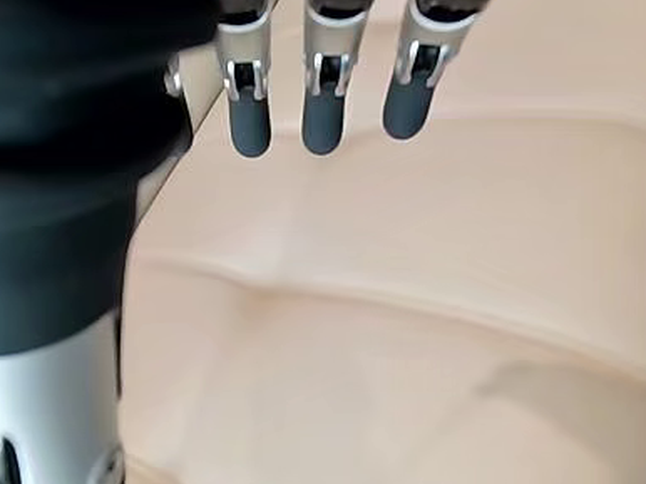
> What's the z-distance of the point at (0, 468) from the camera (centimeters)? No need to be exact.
Somewhere near 7 cm.
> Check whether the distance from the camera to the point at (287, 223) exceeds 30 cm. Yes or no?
Yes.
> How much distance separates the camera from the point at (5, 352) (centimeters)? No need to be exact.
The camera is 6 cm from the point at (5, 352).
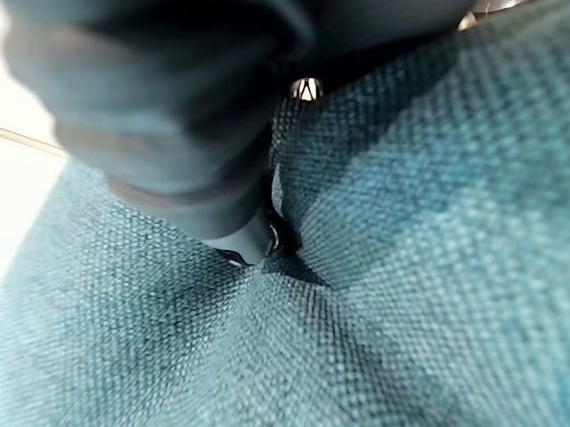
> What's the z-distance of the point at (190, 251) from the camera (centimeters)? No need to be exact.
Somewhere near 10 cm.
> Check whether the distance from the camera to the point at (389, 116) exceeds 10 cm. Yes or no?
No.
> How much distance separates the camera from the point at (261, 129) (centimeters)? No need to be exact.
The camera is 7 cm from the point at (261, 129).
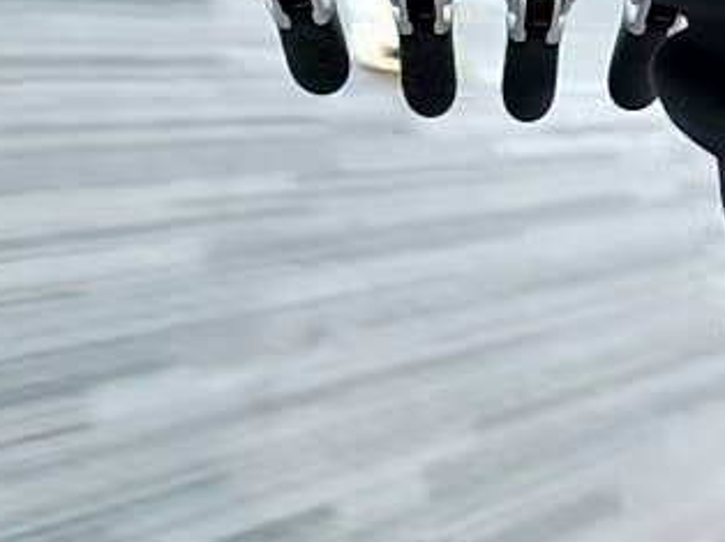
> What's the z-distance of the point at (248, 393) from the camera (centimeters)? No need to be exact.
Somewhere near 68 cm.
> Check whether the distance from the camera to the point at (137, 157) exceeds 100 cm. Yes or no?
No.
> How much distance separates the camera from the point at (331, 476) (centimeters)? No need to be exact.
The camera is 68 cm from the point at (331, 476).
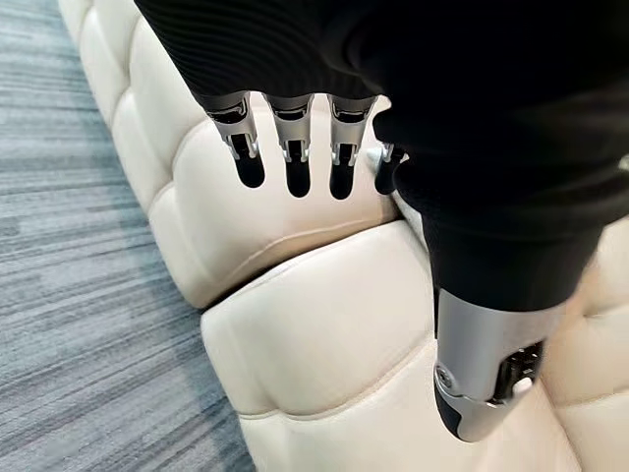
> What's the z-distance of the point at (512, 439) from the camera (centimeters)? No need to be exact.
Somewhere near 52 cm.
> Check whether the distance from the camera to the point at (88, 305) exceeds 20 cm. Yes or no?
Yes.
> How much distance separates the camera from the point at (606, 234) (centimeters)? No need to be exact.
The camera is 65 cm from the point at (606, 234).
